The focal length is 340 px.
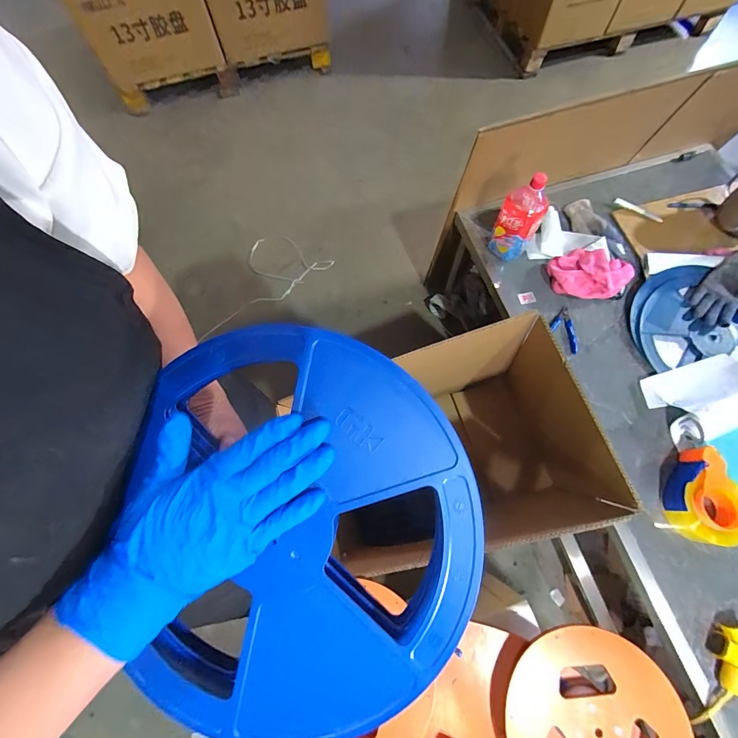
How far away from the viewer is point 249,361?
0.939 ft

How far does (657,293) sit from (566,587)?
88.8 centimetres

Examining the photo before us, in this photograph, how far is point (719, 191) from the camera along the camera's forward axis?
94.4cm

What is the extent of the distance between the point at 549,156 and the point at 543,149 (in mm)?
44

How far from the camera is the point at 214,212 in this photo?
1.673 m

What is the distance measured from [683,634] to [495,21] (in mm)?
2684

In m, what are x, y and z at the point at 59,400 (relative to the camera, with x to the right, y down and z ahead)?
(-0.177, 0.018, 0.191)

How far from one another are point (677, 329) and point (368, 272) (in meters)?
1.109

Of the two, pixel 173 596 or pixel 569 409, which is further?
pixel 569 409

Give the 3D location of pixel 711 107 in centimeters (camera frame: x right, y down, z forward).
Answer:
(84.2, -64.1, 88.1)

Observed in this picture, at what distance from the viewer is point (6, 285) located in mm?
166

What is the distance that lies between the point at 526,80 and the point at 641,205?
1.335 meters

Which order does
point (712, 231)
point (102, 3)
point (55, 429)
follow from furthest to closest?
point (102, 3) > point (712, 231) > point (55, 429)

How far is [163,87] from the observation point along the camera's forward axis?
6.253 ft

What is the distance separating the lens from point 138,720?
100.0cm

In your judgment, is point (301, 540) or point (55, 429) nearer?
point (55, 429)

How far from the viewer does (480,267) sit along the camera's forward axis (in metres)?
0.965

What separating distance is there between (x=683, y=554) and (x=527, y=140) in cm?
92.5

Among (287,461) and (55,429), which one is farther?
(287,461)

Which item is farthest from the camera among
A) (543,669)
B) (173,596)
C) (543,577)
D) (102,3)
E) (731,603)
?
(102,3)

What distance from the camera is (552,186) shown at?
995mm

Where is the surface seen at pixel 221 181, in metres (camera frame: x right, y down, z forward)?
(-0.751, -0.942, 1.749)

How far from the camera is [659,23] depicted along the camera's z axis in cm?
167.8
